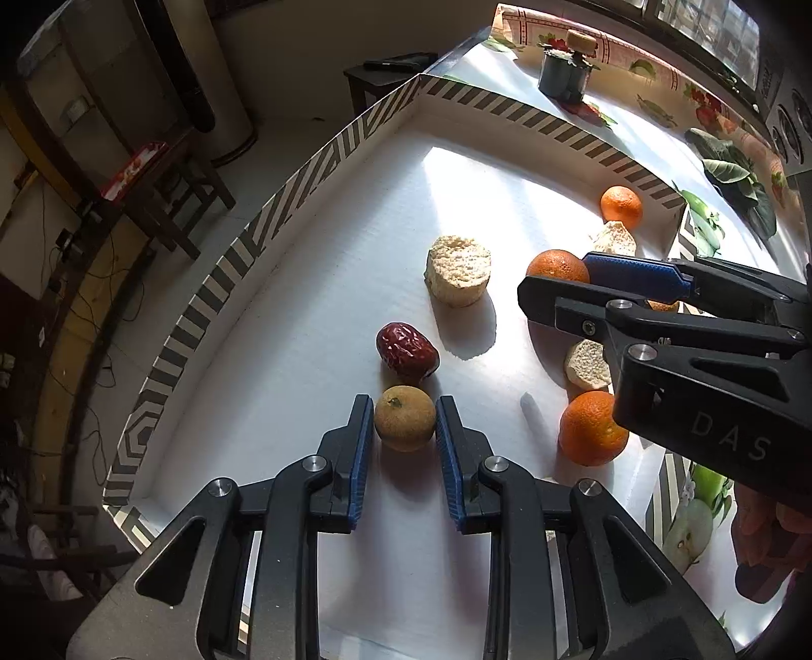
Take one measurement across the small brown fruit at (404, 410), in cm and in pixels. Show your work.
Physical size ≈ 2.5 cm
Endpoints: (404, 385), (404, 451)
Size in the image = 451 - 385 = 66 px
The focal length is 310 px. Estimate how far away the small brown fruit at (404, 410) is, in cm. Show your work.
Depth = focal length · physical size / size in the image = 310 · 2.5 / 66 = 11.7 cm
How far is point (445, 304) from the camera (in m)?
0.147
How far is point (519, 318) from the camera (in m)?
0.146
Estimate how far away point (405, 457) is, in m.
0.124
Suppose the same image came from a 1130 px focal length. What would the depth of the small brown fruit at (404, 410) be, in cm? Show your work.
Depth = focal length · physical size / size in the image = 1130 · 2.5 / 66 = 42.8 cm
